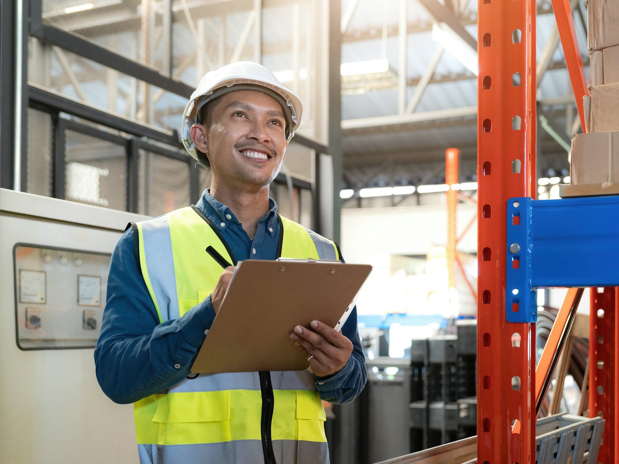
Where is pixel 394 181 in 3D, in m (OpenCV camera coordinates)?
(3.01, -1.78, 24.03)

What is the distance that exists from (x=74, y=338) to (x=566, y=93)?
1797 centimetres

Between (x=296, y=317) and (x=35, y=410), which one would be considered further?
(x=35, y=410)

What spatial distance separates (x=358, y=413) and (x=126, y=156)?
316 cm

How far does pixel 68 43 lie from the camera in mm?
3747

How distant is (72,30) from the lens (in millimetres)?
3796

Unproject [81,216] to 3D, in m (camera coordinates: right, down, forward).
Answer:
(-0.94, -0.06, 2.85)

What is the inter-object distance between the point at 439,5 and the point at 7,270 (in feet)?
22.9

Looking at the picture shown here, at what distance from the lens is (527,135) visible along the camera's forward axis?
1.58 meters

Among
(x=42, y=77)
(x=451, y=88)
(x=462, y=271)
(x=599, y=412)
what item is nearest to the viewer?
(x=599, y=412)

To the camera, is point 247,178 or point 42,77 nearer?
point 247,178

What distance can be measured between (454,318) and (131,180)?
516 cm

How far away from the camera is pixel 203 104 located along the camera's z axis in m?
1.92

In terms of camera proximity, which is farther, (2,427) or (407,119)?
(407,119)

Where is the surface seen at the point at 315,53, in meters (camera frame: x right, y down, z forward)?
(0.05, -1.59, 6.08)

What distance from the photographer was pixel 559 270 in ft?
4.69

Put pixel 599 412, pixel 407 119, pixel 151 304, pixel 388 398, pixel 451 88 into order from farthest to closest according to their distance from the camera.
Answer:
pixel 451 88 > pixel 407 119 > pixel 388 398 > pixel 599 412 > pixel 151 304

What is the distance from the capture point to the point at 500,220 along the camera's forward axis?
1534 mm

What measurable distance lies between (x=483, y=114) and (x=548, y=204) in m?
0.27

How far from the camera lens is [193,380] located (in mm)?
1652

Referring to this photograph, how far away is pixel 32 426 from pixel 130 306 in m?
1.25

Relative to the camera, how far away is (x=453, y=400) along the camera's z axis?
5775mm

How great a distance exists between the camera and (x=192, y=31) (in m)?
4.80
